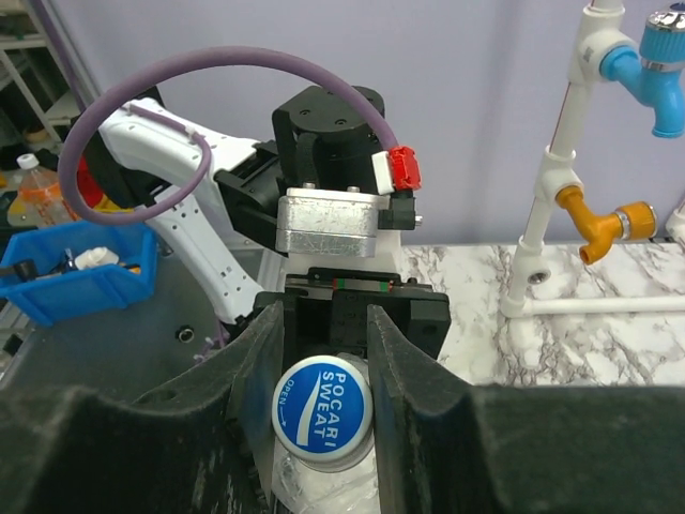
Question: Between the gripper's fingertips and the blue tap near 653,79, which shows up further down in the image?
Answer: In the image, the gripper's fingertips appear further down.

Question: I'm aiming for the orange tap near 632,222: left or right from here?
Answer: From what I can see, right.

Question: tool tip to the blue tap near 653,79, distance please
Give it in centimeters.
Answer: Around 32.5 centimetres to the blue tap near 653,79.

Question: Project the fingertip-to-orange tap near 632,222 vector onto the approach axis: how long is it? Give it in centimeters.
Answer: 21.6 centimetres from the fingertips.

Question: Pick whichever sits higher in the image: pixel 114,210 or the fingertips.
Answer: In the image, pixel 114,210 appears higher than the fingertips.

